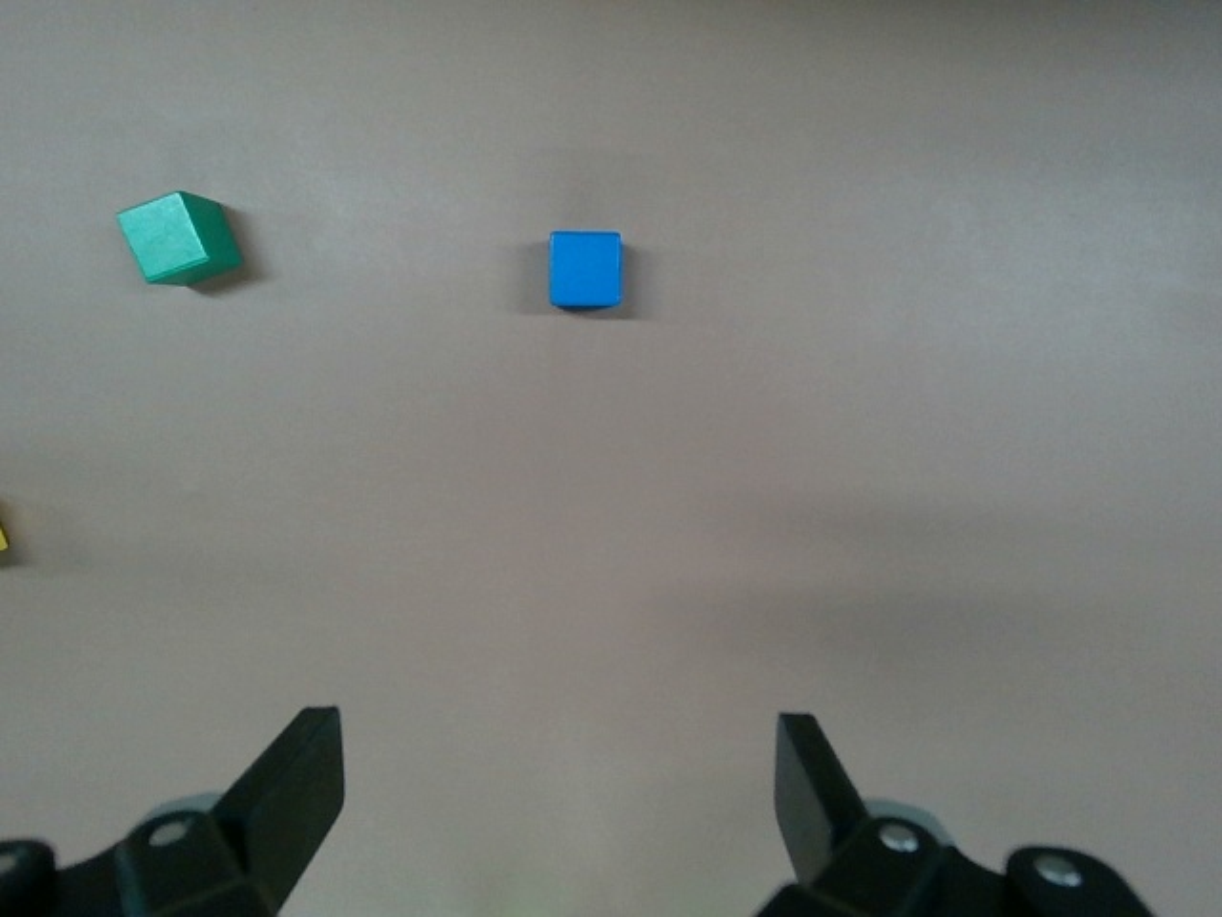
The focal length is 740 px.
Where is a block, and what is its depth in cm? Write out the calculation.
Pixel: (180, 239)
Opposite edges: (135, 256), (226, 221)
Apparent span = √((226 - 135)² + (256 - 221)²) = 97 px
Actual span ≈ 6.5 cm
Distance = focal length · actual span / apparent span = 740 · 6.5 / 97 = 49.6 cm
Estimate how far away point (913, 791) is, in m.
0.648
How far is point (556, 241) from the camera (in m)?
0.500
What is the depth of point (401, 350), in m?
0.568
